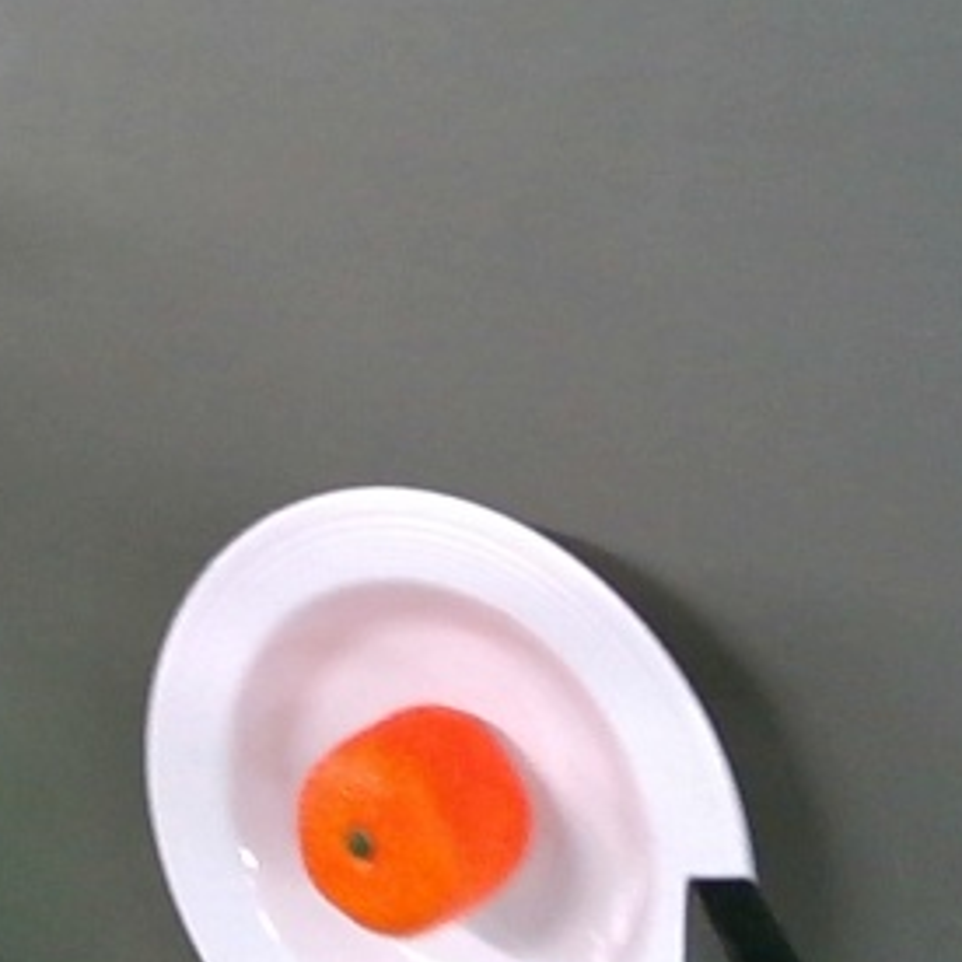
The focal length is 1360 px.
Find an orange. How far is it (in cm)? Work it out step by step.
Pixel: (414, 816)
Edges: (308, 874), (515, 770)
Size in the image = sqrt((515 - 308)^2 + (874 - 770)^2) = 232 px
Actual size: about 7.0 cm
Depth = focal length * actual size / size in the image = 1360 * 7.0 / 232 = 41.0 cm
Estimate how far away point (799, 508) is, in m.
0.373
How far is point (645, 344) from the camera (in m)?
0.392
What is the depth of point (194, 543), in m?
0.499
